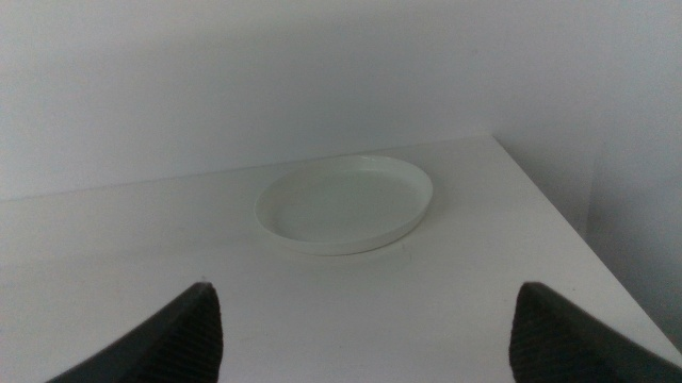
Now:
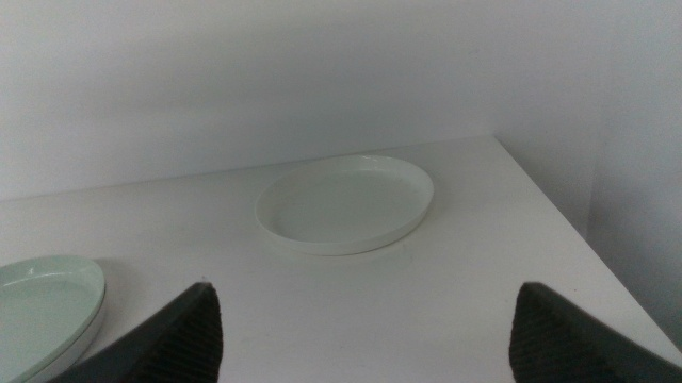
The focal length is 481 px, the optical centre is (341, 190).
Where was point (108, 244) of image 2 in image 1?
[106, 244]
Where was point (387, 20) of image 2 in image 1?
[386, 20]
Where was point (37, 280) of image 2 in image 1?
[36, 281]
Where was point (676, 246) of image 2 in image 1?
[675, 245]
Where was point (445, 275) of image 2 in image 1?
[445, 274]
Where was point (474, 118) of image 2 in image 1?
[474, 118]
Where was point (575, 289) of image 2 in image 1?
[575, 289]
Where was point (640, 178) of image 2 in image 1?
[640, 177]
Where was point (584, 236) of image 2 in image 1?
[584, 235]
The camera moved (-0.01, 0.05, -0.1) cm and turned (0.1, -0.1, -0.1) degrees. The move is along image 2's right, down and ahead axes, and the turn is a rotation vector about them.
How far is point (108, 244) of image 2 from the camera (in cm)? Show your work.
Same point in image 1: (106, 244)
Lens distortion: small
Without the rotation = (106, 244) rotated by (-0.1, 0.1, 0.1) degrees = (107, 244)
Shift in x = 107 − 108 = -1 px, too small to triangulate
Depth by eye ≈ 49.8 cm
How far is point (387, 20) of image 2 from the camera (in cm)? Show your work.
Same point in image 1: (386, 20)
Lens distortion: small
Without the rotation = (386, 20) rotated by (-0.1, 0.1, 0.1) degrees = (387, 21)
Shift in y = 21 − 20 = 1 px, too small to triangulate
Depth by eye ≈ 56.4 cm
